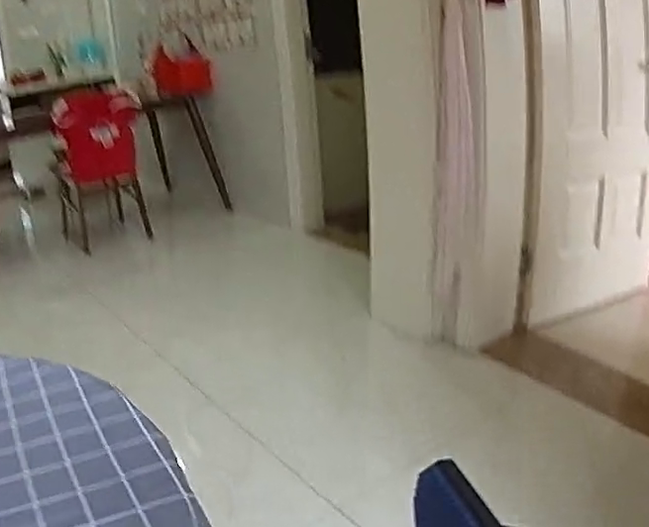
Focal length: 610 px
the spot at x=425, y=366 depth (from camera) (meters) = 1.86
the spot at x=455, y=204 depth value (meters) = 1.78
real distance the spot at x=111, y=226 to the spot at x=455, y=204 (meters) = 2.19
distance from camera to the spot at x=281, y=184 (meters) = 3.07
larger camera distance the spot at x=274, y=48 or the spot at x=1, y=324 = spot at x=274, y=48
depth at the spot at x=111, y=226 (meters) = 3.29
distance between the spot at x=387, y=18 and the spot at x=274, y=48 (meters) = 1.18
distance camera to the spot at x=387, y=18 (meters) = 1.74
